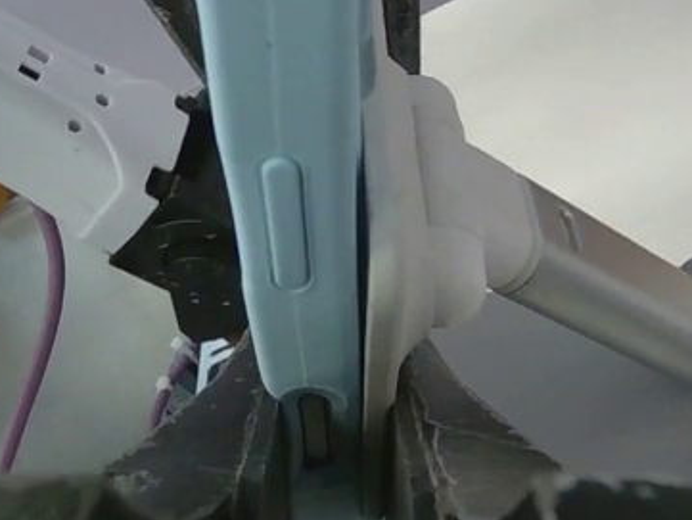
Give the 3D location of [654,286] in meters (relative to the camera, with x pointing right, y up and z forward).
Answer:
(0.051, -0.004, 0.136)

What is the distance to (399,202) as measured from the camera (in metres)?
0.101

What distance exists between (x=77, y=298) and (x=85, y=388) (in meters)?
0.094

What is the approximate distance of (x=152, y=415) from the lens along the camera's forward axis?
1.605 feet

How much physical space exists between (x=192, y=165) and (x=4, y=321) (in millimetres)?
368

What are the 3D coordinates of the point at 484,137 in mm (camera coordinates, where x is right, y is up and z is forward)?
(82, 73, 488)

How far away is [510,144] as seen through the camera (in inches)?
18.66

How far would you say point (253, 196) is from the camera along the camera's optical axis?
8.3 cm

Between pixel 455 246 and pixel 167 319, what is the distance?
1.495 feet

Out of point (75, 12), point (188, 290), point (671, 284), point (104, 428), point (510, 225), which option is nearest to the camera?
point (510, 225)

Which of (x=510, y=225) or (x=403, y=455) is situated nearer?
(x=403, y=455)

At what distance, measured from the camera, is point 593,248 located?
13.0cm

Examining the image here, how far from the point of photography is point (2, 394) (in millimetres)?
587

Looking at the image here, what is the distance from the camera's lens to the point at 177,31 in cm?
15.9

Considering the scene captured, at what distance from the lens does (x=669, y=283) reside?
0.142 metres

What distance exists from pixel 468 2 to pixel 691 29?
0.565 ft

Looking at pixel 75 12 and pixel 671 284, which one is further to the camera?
pixel 75 12

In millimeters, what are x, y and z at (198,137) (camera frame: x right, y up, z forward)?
(-64, 53, 357)

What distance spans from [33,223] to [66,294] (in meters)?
0.120

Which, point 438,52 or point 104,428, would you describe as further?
point 438,52

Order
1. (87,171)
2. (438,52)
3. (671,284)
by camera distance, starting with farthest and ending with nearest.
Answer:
(438,52) > (87,171) > (671,284)

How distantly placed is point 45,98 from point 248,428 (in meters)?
0.268

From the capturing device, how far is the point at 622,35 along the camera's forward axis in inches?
18.81
